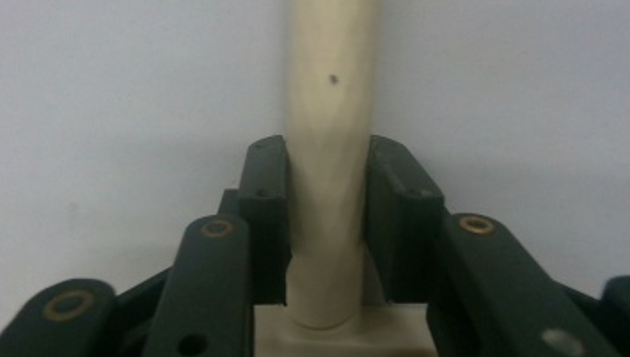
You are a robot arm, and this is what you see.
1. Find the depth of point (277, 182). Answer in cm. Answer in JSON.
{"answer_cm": 7.7}
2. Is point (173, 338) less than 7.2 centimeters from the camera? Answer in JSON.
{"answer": true}
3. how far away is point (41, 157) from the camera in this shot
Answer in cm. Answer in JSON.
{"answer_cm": 11.1}
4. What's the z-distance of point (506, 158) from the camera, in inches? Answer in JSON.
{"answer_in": 4.2}
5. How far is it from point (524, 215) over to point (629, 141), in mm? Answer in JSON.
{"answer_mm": 33}
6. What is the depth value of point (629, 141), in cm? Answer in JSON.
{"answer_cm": 10.6}
